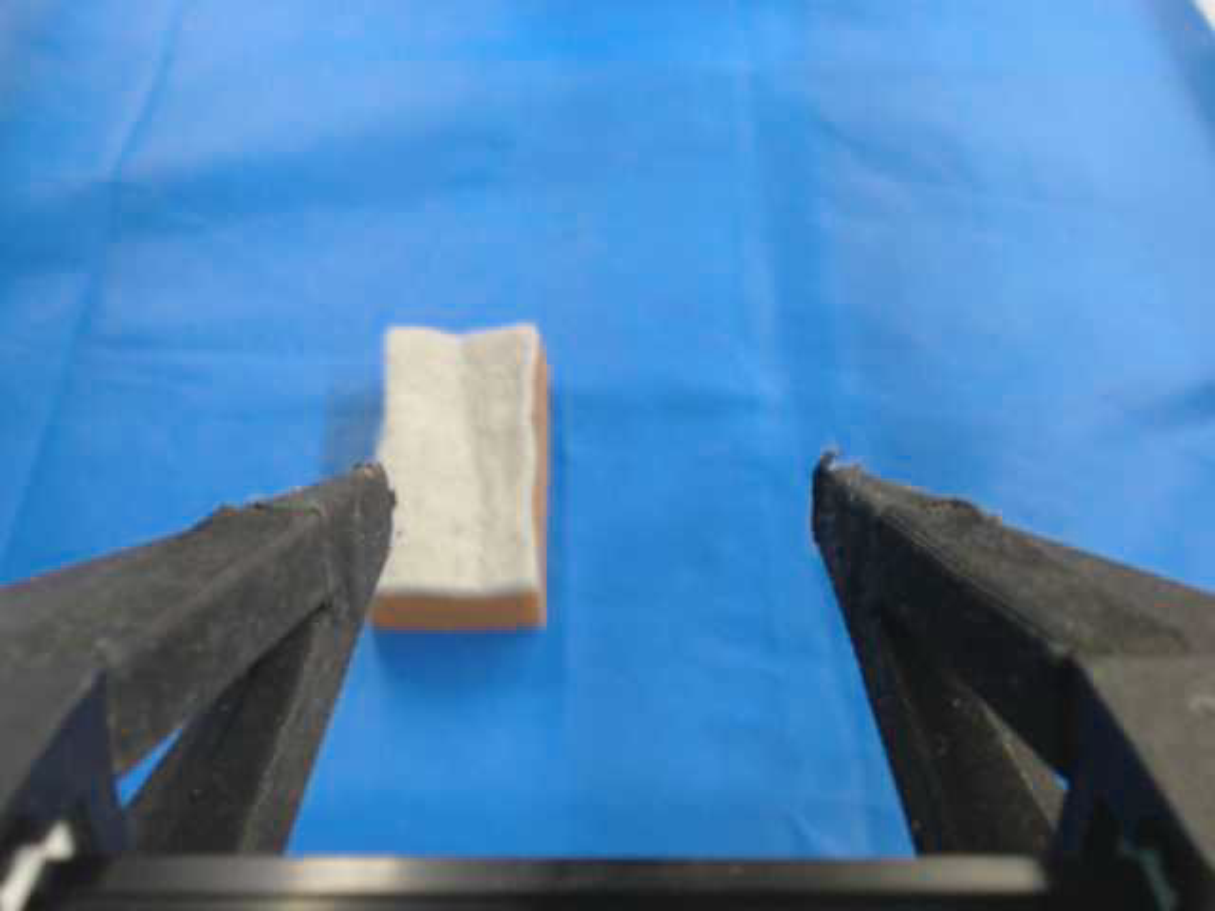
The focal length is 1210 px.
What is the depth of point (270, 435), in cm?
43.8
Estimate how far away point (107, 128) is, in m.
0.524
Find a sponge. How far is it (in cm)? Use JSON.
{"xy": [466, 397], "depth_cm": 41.3}
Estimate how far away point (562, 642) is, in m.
0.392
